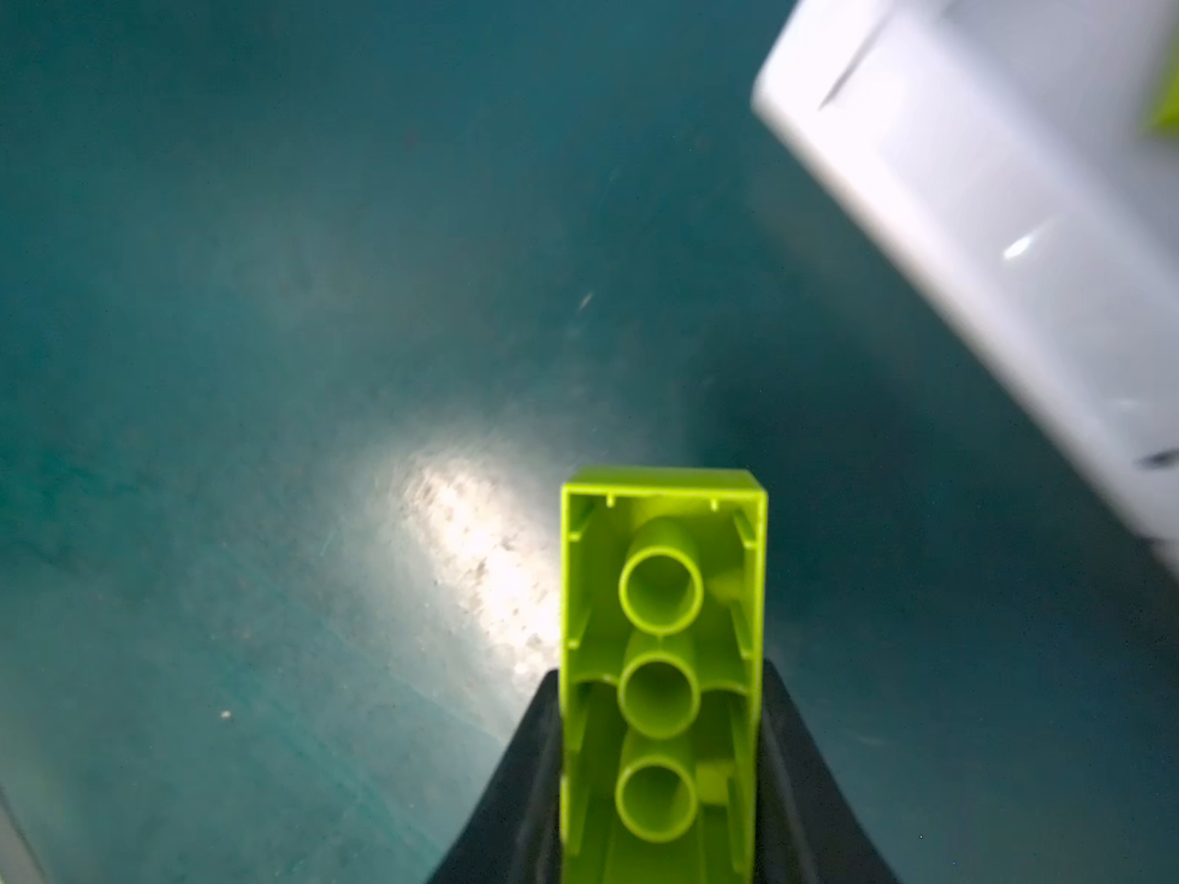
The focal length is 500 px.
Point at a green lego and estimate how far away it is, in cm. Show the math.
Pixel: (660, 599)
Edge pixels: (559, 677), (761, 679)
Apparent size = √((761 − 559)² + (679 − 677)²) = 202 px
Physical size ≈ 2.9 cm
Distance = focal length × physical size ÷ apparent size = 500 × 2.9 ÷ 202 = 7.2 cm
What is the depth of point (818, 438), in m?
0.132
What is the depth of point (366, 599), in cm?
15.2
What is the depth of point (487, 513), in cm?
14.6
